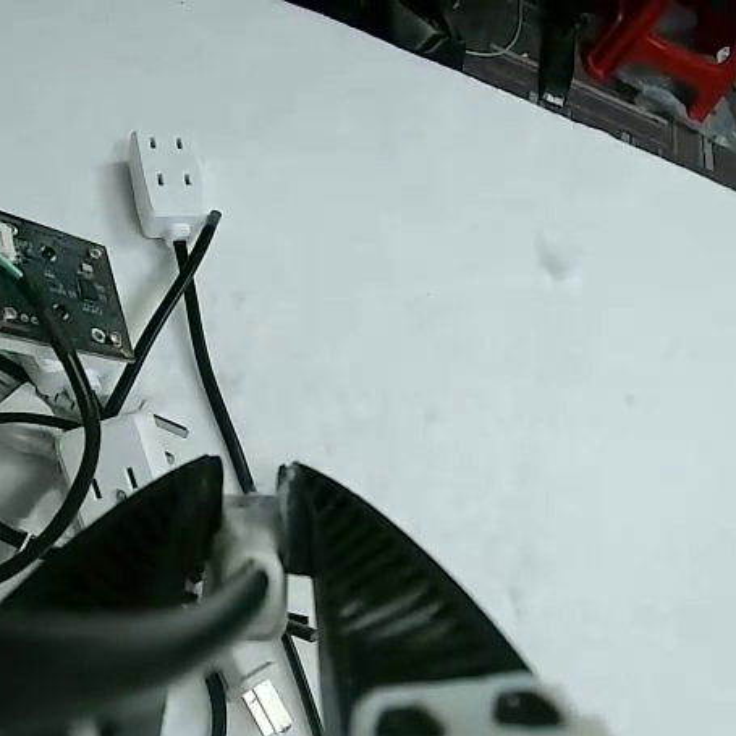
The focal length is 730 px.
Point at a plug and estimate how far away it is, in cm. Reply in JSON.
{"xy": [165, 169], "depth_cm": 32.2}
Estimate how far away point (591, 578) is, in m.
0.300
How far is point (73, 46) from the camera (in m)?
0.374
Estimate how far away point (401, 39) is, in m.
0.673
